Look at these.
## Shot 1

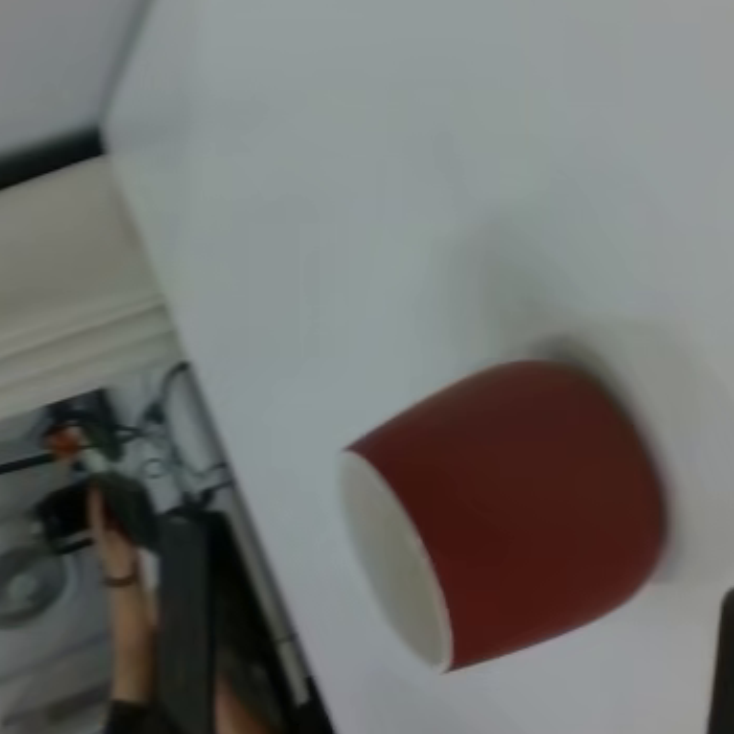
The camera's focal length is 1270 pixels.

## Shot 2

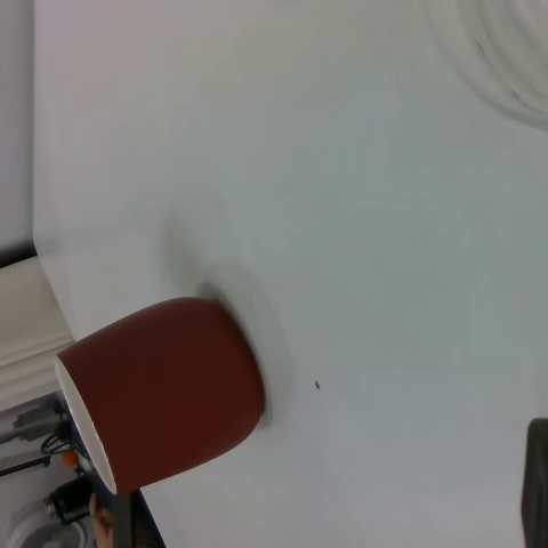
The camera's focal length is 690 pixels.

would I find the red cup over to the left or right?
Left

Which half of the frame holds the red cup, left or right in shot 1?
Right

